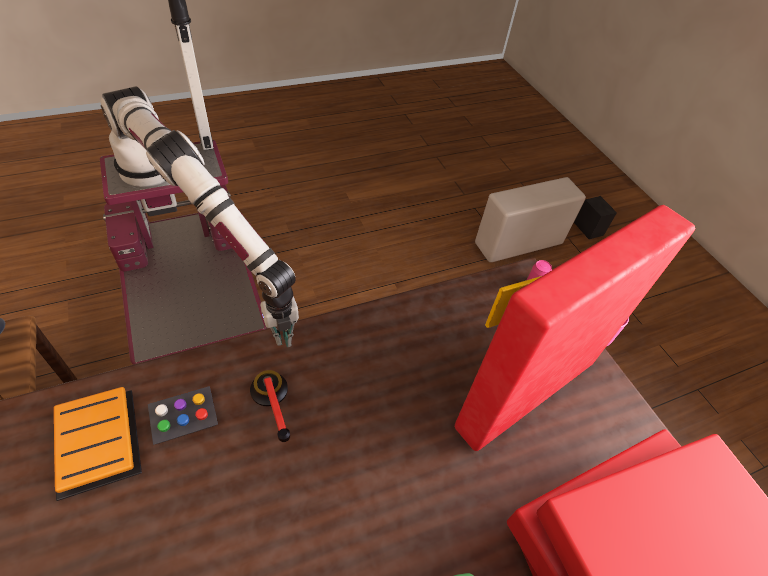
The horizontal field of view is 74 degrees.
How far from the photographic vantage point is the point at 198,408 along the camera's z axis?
1.305 meters

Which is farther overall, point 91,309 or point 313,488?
point 91,309

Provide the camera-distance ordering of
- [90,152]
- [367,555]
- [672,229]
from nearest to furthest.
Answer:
[672,229]
[367,555]
[90,152]

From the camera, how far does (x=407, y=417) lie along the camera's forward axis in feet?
4.426

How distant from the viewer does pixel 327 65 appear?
151.88 inches

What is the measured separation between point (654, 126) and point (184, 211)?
2.828 m

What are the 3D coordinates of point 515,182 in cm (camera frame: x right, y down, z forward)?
(83.7, -67.2, 326.2)

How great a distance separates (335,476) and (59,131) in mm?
3091

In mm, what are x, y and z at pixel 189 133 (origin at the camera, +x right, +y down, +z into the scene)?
(-1252, -995, 3300)

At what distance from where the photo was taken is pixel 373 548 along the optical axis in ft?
3.746

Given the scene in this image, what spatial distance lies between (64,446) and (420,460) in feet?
2.748

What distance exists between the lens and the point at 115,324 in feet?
7.682

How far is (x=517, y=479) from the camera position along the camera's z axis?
1.269 m

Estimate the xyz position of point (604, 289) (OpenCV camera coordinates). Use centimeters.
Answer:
(40.7, 0.3, 94.5)

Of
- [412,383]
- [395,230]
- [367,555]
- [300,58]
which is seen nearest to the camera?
[367,555]

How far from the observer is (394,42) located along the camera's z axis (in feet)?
12.887

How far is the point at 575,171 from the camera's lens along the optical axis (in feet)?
11.128

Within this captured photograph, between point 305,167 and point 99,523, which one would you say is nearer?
point 99,523

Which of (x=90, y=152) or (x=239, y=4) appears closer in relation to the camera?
(x=90, y=152)

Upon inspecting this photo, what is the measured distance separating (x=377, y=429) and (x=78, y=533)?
69.9cm

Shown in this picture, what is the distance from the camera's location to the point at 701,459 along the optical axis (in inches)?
42.11

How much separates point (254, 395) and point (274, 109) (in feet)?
8.930

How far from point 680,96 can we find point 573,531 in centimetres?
283.5
